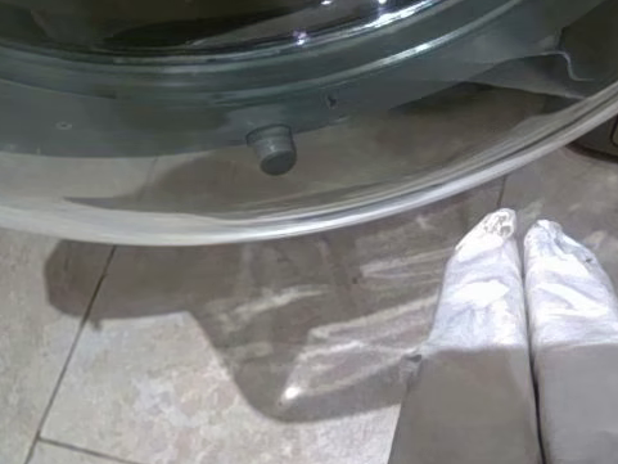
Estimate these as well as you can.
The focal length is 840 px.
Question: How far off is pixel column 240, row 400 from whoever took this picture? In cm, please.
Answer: The depth is 74.3 centimeters.

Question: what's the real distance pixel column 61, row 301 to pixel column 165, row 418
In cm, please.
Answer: Somewhere around 15.1 centimeters.

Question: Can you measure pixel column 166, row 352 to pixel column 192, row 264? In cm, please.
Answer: I'd say 8.7 centimeters.

